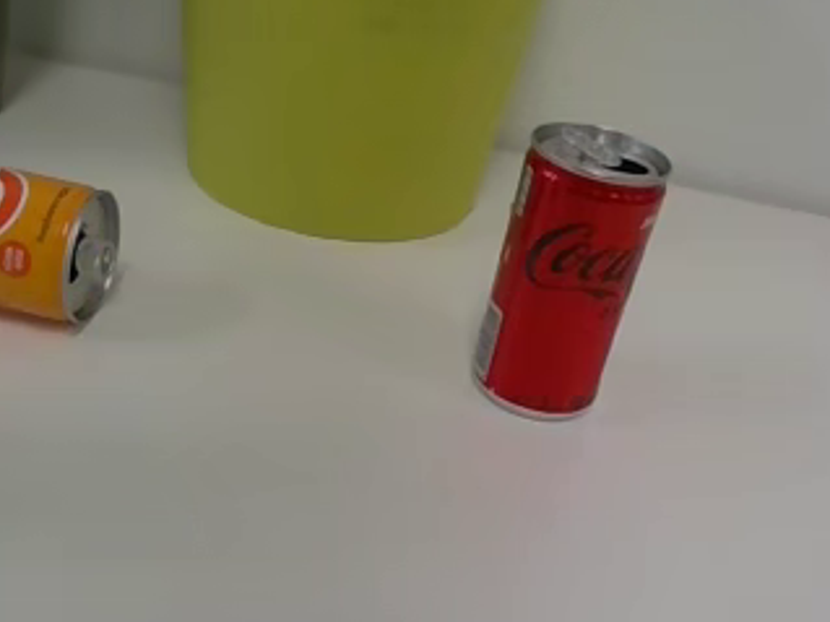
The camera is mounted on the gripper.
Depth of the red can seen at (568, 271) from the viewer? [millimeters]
approx. 364mm

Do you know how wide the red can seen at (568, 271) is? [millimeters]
approx. 48mm

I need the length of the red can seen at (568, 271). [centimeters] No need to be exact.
approx. 11cm

